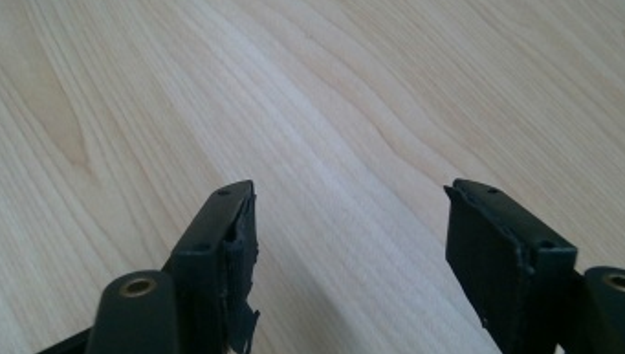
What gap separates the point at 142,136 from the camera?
155mm

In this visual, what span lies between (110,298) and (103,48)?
0.456ft

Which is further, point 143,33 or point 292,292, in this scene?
point 143,33

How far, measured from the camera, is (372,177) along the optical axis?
0.166 metres

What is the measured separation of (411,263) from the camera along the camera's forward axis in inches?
6.06

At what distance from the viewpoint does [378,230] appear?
15.7 centimetres

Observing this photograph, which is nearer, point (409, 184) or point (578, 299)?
point (578, 299)

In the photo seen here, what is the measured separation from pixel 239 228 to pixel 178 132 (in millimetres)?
90

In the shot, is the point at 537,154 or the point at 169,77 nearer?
the point at 169,77

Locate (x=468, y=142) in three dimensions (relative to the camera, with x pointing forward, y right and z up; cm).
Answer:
(18.4, 7.2, 1.6)

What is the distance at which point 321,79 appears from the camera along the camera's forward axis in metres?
0.183

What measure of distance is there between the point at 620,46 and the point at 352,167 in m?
0.197

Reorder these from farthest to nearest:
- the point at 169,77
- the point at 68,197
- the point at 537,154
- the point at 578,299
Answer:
the point at 537,154 → the point at 169,77 → the point at 68,197 → the point at 578,299

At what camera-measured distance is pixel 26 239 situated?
0.433 feet

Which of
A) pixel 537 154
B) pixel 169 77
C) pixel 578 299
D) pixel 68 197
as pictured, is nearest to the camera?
pixel 578 299

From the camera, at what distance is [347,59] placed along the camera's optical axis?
0.191m

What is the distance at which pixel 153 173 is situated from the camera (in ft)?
0.491

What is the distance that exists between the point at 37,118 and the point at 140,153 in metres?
0.040

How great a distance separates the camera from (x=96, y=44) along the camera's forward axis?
16.8cm

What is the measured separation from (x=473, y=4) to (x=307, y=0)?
9.9 centimetres

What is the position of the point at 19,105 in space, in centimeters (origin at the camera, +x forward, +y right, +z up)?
(15.1, -11.0, 2.7)

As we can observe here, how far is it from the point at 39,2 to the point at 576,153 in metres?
0.256

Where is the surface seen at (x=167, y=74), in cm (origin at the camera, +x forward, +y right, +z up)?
(16.8, -6.1, 4.3)
